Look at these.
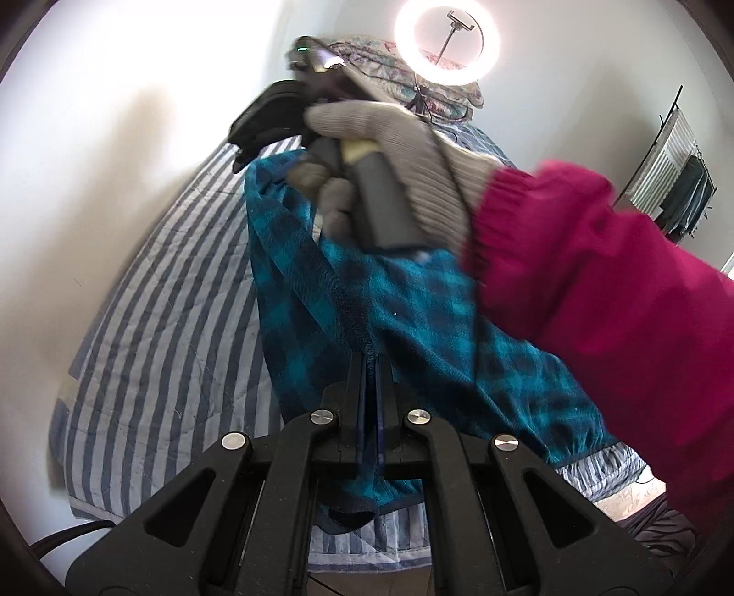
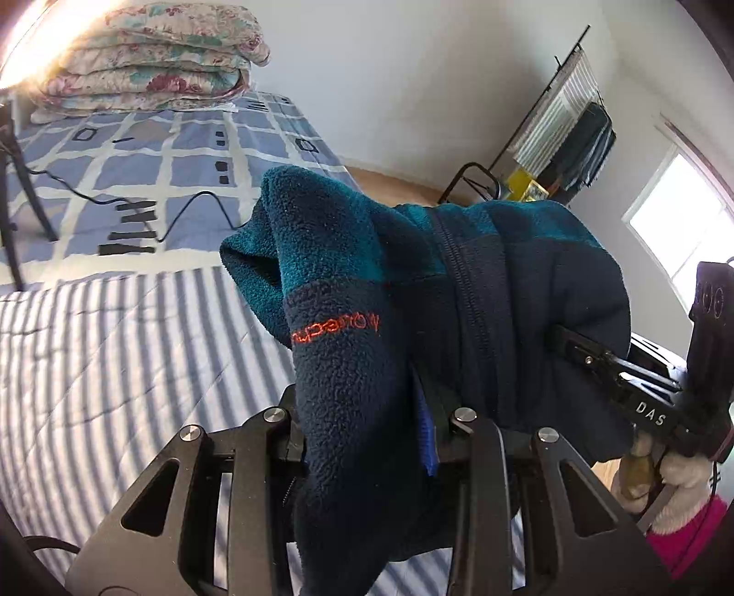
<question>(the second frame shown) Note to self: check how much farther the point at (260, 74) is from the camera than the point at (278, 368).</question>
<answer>The gap is 0.638 m.</answer>
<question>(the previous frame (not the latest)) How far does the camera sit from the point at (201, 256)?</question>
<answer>0.290 m from the camera.</answer>
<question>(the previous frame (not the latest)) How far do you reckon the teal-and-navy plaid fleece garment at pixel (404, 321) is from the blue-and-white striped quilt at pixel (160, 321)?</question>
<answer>Around 0.261 m.</answer>
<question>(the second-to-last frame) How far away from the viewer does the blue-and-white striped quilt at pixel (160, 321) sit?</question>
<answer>It's 0.229 m away.</answer>
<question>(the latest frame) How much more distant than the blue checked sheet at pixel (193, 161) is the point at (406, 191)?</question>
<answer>It's 1.258 m deeper.</answer>
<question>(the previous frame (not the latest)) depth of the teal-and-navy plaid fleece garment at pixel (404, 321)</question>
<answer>0.302 m or so.</answer>
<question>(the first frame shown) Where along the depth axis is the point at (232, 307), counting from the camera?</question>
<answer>Somewhere near 0.268 m.</answer>
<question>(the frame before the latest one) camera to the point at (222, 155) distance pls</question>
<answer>The depth is 0.429 m.</answer>
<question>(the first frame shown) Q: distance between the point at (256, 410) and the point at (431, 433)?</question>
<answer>Straight line: 0.193 m.</answer>
